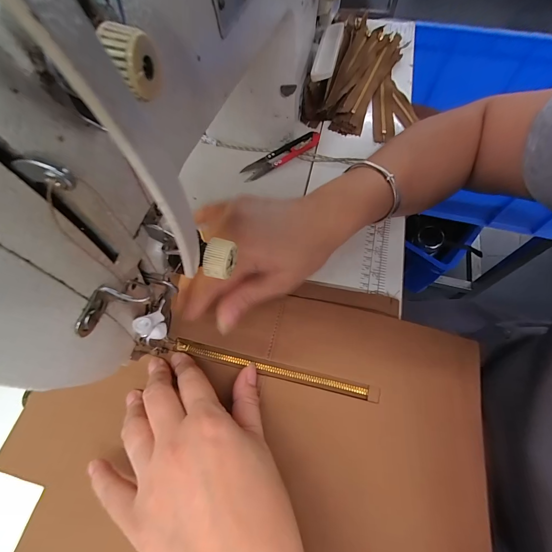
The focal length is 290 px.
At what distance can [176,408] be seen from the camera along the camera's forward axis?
0.183 meters

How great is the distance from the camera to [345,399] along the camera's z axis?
0.744 ft

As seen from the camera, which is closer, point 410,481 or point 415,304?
point 410,481

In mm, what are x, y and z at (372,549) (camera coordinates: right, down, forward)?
(64, 180, 187)

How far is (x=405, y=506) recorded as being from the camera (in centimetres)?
19.7

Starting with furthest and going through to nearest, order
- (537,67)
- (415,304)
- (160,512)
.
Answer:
(537,67)
(415,304)
(160,512)

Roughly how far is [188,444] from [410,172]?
0.272 meters

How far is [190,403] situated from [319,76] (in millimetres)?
346

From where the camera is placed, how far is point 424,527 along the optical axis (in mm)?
192

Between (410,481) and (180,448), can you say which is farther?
(410,481)

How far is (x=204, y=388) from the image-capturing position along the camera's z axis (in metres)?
0.192

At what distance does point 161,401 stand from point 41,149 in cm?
16.1

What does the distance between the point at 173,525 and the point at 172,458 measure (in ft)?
0.101

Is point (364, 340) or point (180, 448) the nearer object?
point (180, 448)

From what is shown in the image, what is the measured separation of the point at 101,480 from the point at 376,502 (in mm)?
184

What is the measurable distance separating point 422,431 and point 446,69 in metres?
0.785

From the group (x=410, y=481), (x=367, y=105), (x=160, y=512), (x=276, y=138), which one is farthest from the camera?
(x=367, y=105)

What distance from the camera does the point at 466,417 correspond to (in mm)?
223

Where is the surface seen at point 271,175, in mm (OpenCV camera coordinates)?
(-6, -119, 344)

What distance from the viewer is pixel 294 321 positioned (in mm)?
253

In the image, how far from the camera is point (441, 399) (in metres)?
0.224

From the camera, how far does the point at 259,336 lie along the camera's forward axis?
0.250m

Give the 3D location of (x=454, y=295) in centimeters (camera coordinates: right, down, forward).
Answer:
(58.8, 6.4, 95.4)
